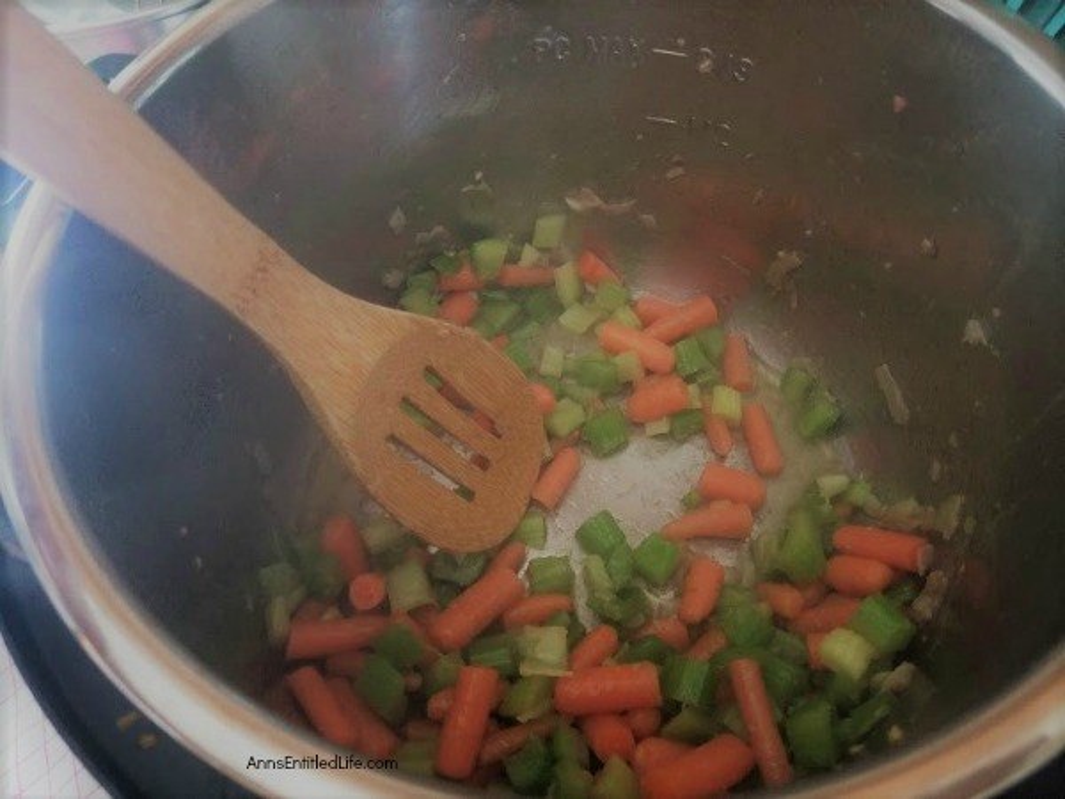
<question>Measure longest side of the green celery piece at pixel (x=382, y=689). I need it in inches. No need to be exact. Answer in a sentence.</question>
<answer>I make the green celery piece at pixel (x=382, y=689) about 1 in.</answer>
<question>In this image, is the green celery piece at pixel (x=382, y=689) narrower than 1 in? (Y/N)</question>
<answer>Y</answer>
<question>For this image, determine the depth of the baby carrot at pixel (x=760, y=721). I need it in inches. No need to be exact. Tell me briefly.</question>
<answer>Depth: 17 in.</answer>
